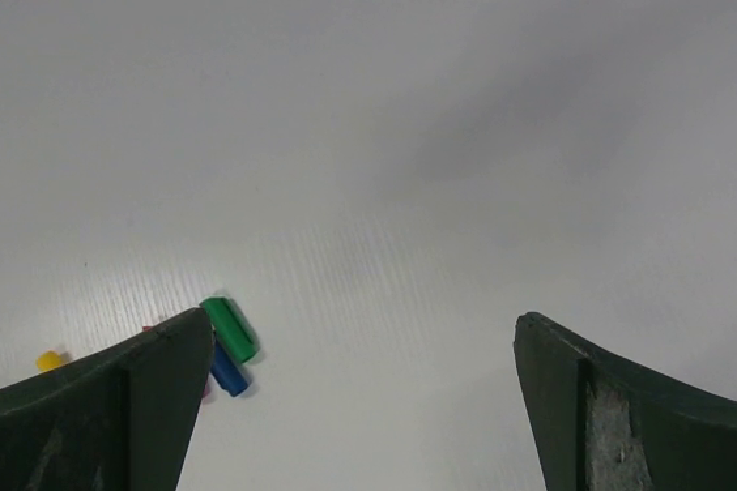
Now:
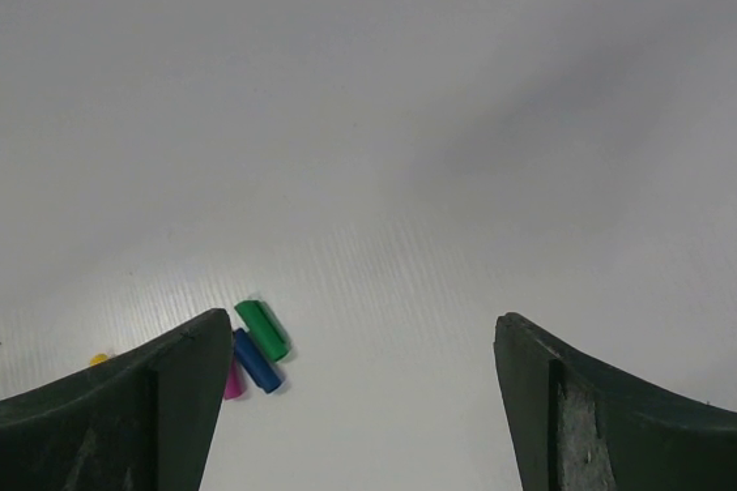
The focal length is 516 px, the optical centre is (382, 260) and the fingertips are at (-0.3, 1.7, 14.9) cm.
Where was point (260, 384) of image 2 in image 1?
[225, 387]
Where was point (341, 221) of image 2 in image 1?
[315, 215]
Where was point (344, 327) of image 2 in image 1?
[316, 327]
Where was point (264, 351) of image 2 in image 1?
[230, 351]
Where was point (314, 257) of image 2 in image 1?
[286, 253]
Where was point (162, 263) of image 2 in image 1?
[120, 253]
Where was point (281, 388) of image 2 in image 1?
[248, 391]
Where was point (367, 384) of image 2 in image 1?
[340, 388]
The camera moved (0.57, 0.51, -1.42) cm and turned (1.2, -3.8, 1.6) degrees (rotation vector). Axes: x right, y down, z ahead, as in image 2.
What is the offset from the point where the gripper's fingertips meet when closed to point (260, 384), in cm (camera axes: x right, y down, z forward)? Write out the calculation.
Same point in image 1: (225, 387)
Lens distortion: small
With the camera's turn undone = (225, 387) rotated by (-1.2, 3.8, -1.6) degrees = (265, 400)
Disparity in y = 400 - 384 = 16 px
Pixels from centre = 400 - 260 = 140 px
Depth = (focal length * move down - pixels from centre * move ahead) / disparity = (516 * 0.51 - 140 * (-1.42)) / 16 = (263.16 - (-198.8)) / 16 = 461.96 / 16 = 28.9 cm
Right of the camera = (x - centre x) * depth / focal length = (260 - 382) * 28.9 / 516 = -6.8 cm
Down from the camera = (y - centre y) * depth / focal length = (384 - 260) * 28.9 / 516 = 6.9 cm
From the fingertips = (right, down, depth) - fingertips = (-6.8, 6.9, 28.9) - (-0.3, 1.7, 14.9) = (-6.5, 5.2, 14.0) cm
Would closing now pinch that exact spot? no
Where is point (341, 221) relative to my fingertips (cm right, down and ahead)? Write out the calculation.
Same point in image 1: (315, 215)
Lens distortion: small
With the camera's turn undone = (315, 215) rotated by (-1.2, 3.8, -1.6) degrees = (349, 228)
Disparity in x = 349 - 341 = 8 px, too small to triangulate
Depth ≈ 31.5 cm
Right of the camera = (x - centre x) * depth / focal length = (341 - 382) * 31.5 / 516 = -2.5 cm
Down from the camera = (y - centre y) * depth / focal length = (221 - 260) * 31.5 / 516 = -2.4 cm
From the fingertips = (right, down, depth) - fingertips = (-2.5, -2.4, 31.5) - (-0.3, 1.7, 14.9) = (-2.2, -4.1, 16.6) cm
Would closing now pinch that exact spot? no
